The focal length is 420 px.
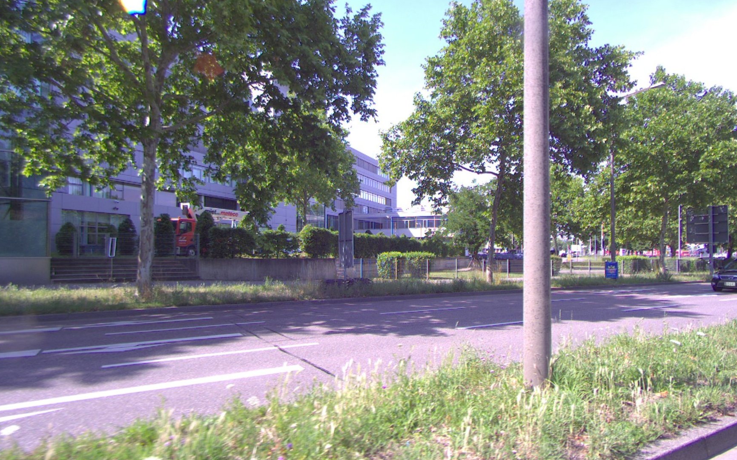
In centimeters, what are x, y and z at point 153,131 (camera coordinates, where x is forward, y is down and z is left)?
(1221, -274, 623)

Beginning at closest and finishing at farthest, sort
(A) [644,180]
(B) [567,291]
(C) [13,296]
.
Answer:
(C) [13,296] → (B) [567,291] → (A) [644,180]

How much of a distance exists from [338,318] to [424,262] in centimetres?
1990

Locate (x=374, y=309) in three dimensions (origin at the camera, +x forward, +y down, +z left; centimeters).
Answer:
(1115, 206, -16)

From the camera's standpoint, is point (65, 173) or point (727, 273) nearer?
point (65, 173)

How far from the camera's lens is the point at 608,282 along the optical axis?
2172 cm

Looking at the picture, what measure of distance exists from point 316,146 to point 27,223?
14253mm

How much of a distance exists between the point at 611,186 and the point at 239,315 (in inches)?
1045

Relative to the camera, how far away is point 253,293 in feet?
42.9

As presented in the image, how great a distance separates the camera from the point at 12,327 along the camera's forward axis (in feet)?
27.1

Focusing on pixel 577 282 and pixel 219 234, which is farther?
pixel 219 234

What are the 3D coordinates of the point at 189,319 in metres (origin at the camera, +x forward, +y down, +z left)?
(9.22, 1.92, 3.97)

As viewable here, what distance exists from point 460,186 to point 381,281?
25.8 meters

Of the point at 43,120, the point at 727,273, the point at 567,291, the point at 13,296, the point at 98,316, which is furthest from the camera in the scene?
the point at 727,273

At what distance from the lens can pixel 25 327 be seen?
331 inches

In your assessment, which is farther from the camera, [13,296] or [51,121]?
[51,121]

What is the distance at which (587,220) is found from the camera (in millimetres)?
32714

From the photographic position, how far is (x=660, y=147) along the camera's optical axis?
25258 mm

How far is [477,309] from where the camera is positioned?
11.2 meters

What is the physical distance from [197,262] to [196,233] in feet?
4.97

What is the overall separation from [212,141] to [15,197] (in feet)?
31.2

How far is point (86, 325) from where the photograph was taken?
8.87 meters

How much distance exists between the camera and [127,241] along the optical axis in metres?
25.7
